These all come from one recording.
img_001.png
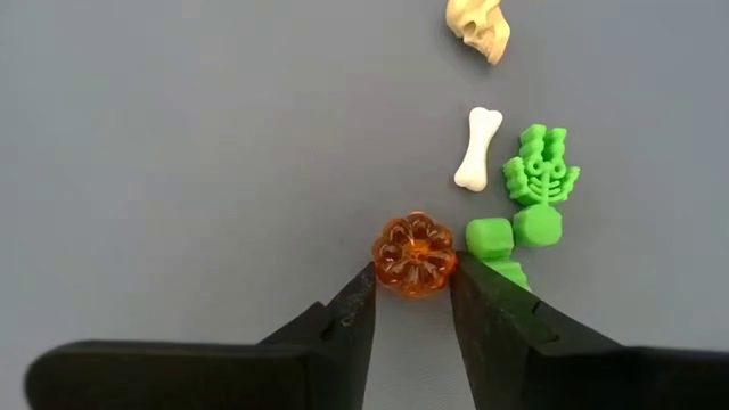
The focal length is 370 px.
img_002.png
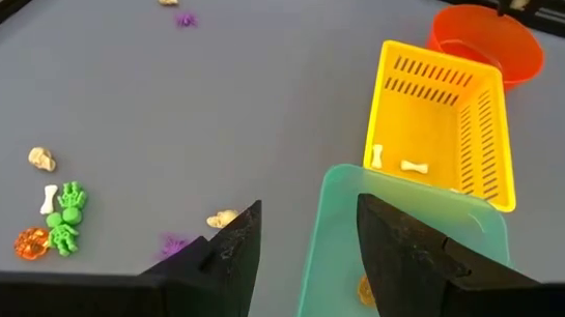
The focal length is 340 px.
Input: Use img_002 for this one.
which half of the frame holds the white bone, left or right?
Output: left
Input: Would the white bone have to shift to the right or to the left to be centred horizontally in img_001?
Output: left
